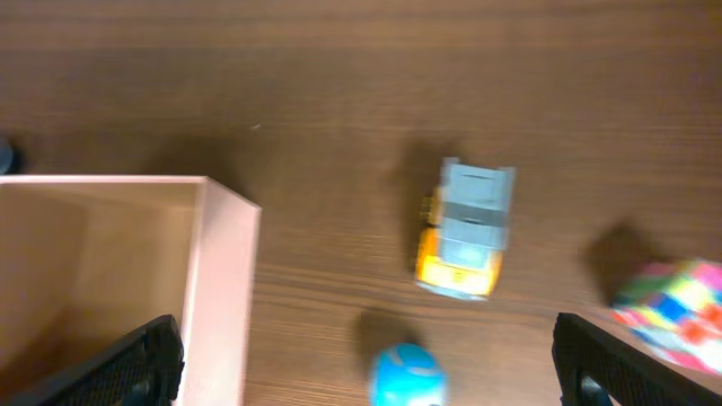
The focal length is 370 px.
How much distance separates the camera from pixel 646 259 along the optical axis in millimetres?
315

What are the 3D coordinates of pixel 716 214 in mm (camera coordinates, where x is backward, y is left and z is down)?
(-319, -315, 12)

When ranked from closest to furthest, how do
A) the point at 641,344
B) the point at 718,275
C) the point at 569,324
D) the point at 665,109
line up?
1. the point at 569,324
2. the point at 718,275
3. the point at 641,344
4. the point at 665,109

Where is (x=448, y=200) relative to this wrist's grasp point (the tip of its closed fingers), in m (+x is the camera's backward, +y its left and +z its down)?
(-0.187, -0.070, -0.036)

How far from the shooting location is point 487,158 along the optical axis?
351 mm

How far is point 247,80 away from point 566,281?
1.224 ft

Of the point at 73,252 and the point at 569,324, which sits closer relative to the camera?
the point at 569,324

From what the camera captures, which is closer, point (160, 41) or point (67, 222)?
point (67, 222)

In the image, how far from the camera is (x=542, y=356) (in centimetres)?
30.6

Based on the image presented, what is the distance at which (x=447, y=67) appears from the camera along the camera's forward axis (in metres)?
0.38

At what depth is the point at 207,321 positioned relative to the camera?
0.26 m

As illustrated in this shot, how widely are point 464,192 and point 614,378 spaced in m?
0.22

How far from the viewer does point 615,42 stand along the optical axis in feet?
1.20

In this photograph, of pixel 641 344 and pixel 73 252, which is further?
pixel 73 252

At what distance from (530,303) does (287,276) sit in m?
0.22

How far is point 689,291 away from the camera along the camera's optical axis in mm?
255

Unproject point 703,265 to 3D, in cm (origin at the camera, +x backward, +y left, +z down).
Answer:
(-25.9, -24.7, 4.6)

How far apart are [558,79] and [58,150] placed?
21.24 inches

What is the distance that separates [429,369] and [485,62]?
0.30 m

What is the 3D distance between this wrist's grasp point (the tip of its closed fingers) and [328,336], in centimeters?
24.9

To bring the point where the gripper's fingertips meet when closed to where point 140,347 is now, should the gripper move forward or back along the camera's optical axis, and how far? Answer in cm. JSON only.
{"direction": "back", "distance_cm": 1.7}

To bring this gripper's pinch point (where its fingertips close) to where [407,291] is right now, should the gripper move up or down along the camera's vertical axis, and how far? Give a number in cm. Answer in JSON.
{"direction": "down", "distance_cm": 4.6}

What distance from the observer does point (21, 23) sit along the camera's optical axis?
1.479ft

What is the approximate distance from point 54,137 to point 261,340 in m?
0.33

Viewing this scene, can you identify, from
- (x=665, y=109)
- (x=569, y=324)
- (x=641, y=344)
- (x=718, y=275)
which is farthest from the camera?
(x=665, y=109)

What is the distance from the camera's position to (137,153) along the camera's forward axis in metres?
0.39

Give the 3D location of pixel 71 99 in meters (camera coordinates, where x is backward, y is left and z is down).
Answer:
(-0.417, 0.329, -0.117)
